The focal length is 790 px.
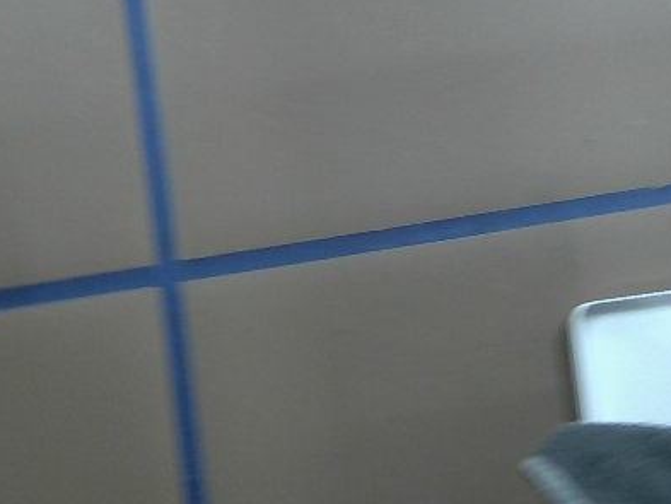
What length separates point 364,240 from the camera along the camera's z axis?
14.76 inches

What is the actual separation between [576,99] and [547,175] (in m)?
0.040

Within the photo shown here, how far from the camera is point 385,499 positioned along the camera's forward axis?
0.368 m

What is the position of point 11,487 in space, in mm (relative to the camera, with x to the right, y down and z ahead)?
(-145, 106, 370)

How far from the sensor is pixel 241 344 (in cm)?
37.3

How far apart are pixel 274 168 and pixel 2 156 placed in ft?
0.410

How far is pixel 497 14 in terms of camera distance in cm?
38.0

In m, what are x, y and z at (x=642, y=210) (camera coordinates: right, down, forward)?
(0.148, -0.020, 0.374)

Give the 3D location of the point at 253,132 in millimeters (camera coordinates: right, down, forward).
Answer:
(-39, -57, 378)

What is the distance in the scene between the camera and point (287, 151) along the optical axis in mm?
378

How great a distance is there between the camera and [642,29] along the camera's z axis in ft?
1.242

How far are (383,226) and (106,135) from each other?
0.136 m

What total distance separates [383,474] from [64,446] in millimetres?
145

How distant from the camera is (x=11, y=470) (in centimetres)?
37.0

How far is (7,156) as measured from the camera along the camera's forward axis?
1.243 feet

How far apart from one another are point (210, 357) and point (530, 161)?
0.177 m

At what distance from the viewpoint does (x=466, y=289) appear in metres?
0.373
